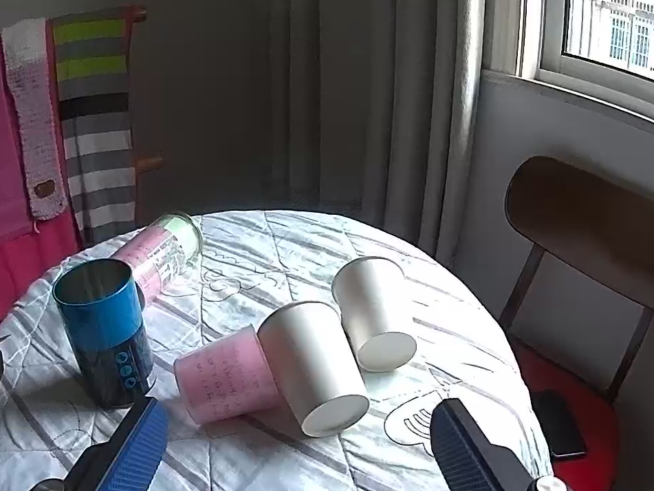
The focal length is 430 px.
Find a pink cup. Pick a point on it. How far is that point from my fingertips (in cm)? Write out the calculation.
Where the fingertips would meet: pixel (300, 412), depth ≈ 12.9 cm
Pink cup: pixel (226, 383), depth ≈ 29.2 cm
Ahead = object depth − fingertip depth = 29.2 − 12.9 = 16.3 cm
Right of the fingertips ≈ -5.0 cm
Down from the fingertips ≈ 2.5 cm
Straight-line distance = √(ahead² + right² + down²) = √(16.3² + (-5.0)² + 2.5²) = 17.2 cm
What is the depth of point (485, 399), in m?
0.327
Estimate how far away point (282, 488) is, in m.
0.265
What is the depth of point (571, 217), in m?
0.656
